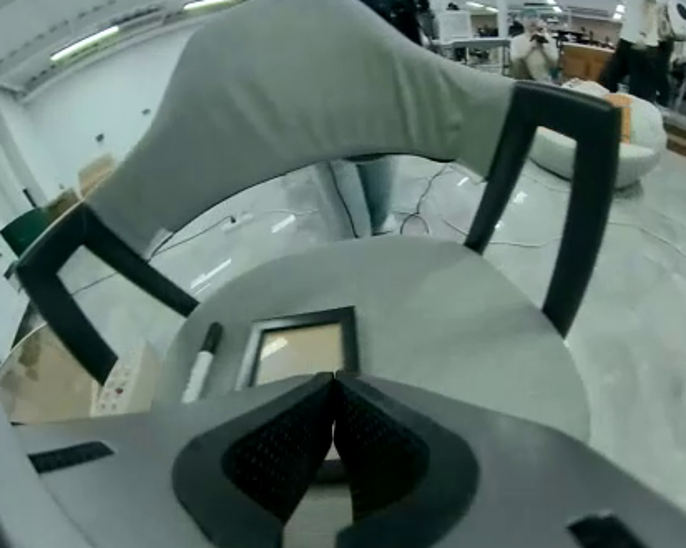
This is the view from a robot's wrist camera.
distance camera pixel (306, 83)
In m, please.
around 0.293 m
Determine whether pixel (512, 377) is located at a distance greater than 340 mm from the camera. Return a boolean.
false
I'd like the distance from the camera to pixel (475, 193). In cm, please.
around 113.2 cm
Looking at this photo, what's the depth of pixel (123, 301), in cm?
around 108.6 cm
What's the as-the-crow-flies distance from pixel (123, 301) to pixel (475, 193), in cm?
around 192.2 cm
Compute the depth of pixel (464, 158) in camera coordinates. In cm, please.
around 27.2 cm
